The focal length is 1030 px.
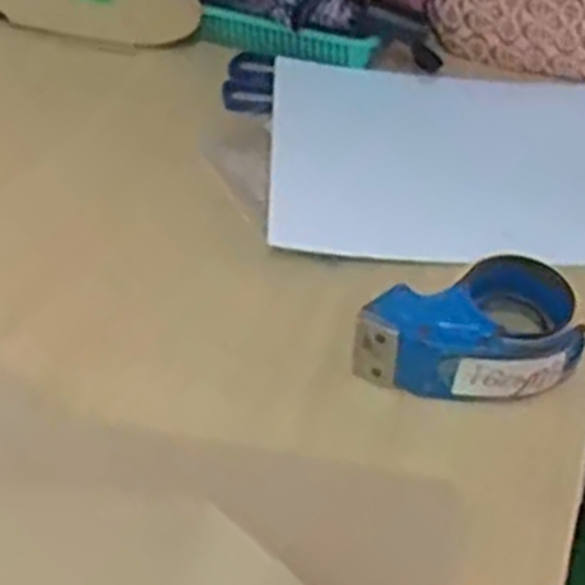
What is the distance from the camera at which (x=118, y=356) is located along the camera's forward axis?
0.782 m

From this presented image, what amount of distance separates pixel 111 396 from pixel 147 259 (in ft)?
0.452

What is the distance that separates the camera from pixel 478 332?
0.706 metres

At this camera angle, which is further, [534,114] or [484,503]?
[534,114]

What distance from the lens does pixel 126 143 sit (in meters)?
0.957

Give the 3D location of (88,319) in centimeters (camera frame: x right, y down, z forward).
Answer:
(-15.2, 1.8, 81.3)

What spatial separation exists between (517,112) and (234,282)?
345 millimetres

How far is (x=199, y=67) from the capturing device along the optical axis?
1.026 meters

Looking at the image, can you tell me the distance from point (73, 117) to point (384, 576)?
57.1 centimetres

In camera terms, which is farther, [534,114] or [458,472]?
[534,114]

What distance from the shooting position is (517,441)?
709 millimetres

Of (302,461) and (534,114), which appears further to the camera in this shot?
(534,114)

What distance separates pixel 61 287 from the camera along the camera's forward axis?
0.841 m

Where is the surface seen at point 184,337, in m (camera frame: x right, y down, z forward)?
(-0.079, 0.032, 0.788)

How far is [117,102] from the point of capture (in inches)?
39.89

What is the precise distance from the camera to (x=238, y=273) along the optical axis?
32.37 inches

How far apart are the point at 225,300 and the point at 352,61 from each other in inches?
13.03

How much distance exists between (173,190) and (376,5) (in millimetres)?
272

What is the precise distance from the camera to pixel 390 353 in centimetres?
72.5

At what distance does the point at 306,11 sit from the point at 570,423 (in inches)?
19.08

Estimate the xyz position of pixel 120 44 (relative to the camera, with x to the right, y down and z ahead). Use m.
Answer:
(-0.173, -0.251, 1.051)
